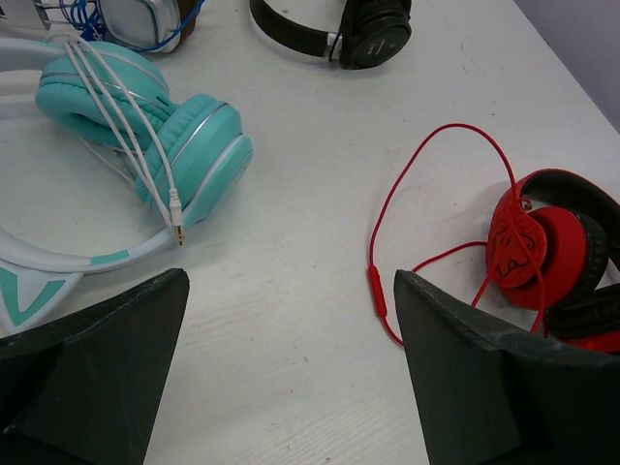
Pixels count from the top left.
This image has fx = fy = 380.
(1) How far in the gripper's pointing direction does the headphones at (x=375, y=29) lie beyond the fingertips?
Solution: 302 mm
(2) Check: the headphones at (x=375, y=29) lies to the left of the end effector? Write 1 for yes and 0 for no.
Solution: 0
